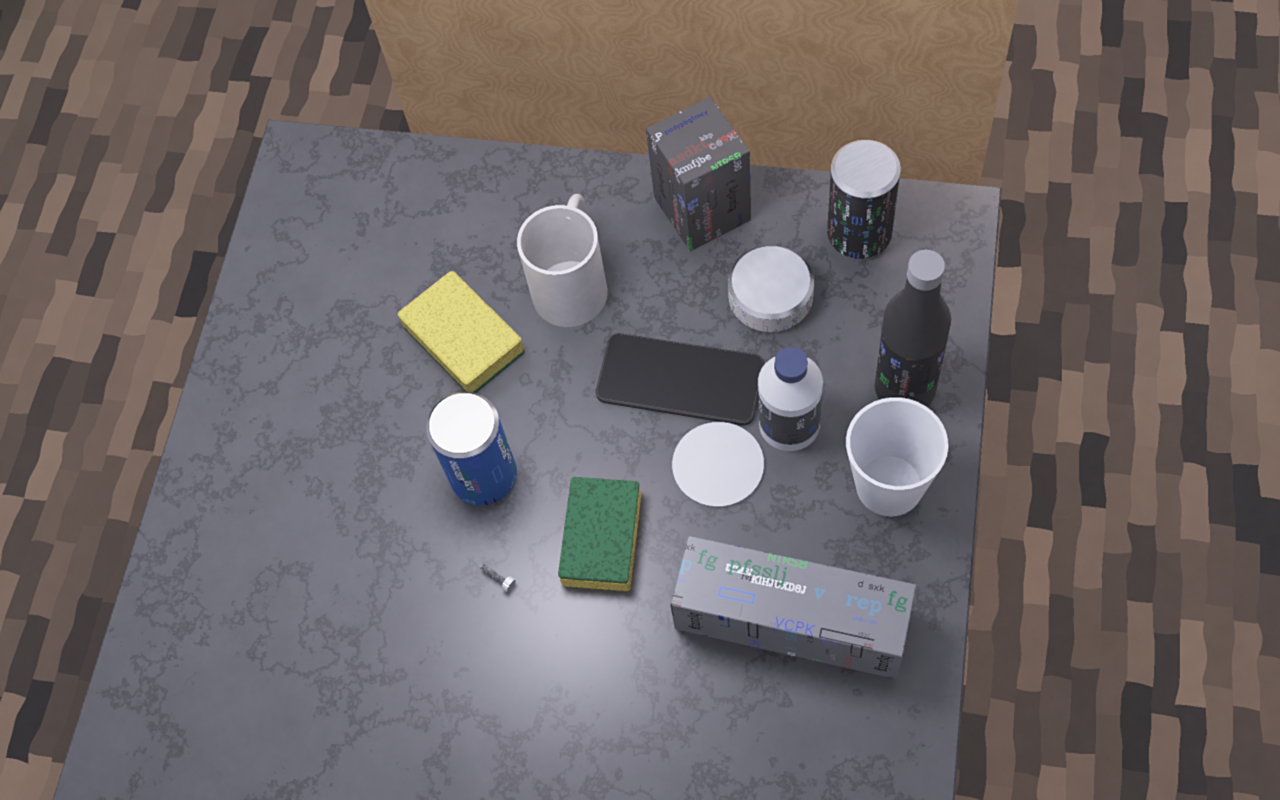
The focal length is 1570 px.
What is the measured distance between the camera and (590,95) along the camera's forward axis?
2.13m

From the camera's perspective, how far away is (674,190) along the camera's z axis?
60.93 inches

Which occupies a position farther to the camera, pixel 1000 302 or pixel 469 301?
pixel 1000 302

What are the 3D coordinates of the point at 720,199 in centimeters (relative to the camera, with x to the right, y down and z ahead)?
(8.0, -19.9, 155.8)

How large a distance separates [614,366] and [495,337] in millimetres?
121

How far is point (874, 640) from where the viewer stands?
4.423 feet

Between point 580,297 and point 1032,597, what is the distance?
1106 millimetres

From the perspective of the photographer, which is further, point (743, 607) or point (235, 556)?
point (235, 556)

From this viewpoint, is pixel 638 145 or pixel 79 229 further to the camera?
pixel 79 229

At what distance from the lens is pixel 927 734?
138.1 cm

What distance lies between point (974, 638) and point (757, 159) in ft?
2.55

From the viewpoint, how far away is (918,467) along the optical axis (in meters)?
1.48

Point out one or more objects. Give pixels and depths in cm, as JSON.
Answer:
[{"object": "bottle", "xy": [914, 334], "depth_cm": 138.2}]

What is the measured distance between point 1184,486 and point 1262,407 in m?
0.19

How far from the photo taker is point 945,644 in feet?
4.64

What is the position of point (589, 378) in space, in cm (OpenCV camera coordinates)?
(-5.0, -2.1, 155.9)

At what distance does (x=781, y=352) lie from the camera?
1409 mm

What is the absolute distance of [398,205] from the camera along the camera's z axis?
1665 mm
